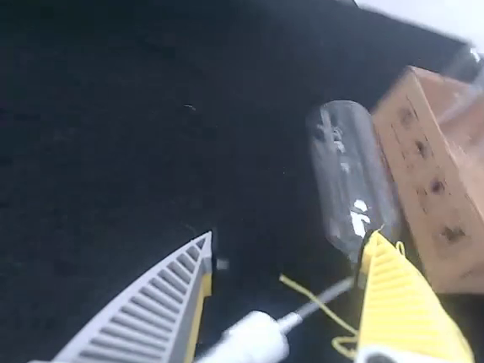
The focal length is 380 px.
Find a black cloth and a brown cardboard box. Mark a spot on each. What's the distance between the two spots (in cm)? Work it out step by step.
Black cloth: at (154, 110), depth ≈ 23.2 cm
Brown cardboard box: at (473, 218), depth ≈ 21.4 cm
Difference in the image plane ≈ 19.3 cm
Depth difference = 23.2 - 21.4 = 1.8 cm
Straight-line distance = √(difference in the image plane² + depth difference²) = √(19.3² + 1.8²) = 19.4 cm
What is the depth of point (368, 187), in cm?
22.0
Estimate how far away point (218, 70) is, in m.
0.273
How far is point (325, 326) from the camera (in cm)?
19.3
